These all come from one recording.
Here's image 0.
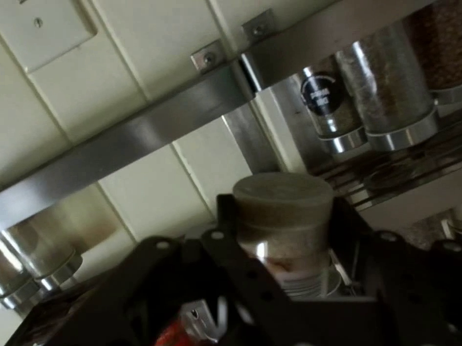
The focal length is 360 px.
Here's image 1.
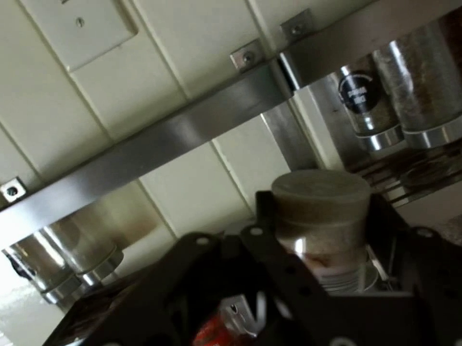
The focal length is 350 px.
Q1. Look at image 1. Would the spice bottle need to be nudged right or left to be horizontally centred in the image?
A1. left

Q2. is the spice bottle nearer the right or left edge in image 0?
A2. right

